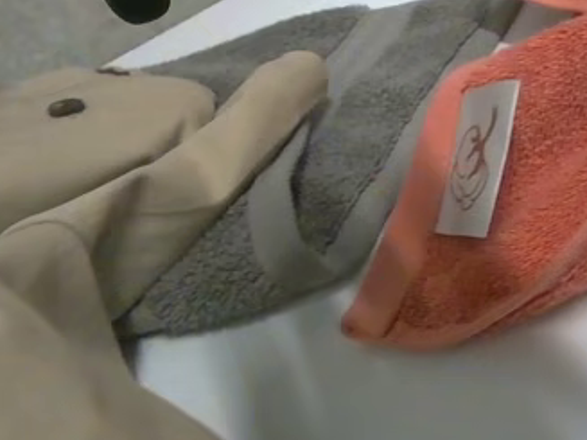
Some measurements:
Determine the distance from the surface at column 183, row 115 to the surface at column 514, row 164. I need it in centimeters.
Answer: 17.4 cm.
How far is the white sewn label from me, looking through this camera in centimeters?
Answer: 22.0 cm.
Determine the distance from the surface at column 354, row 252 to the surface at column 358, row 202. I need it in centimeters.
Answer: 2.8 cm.
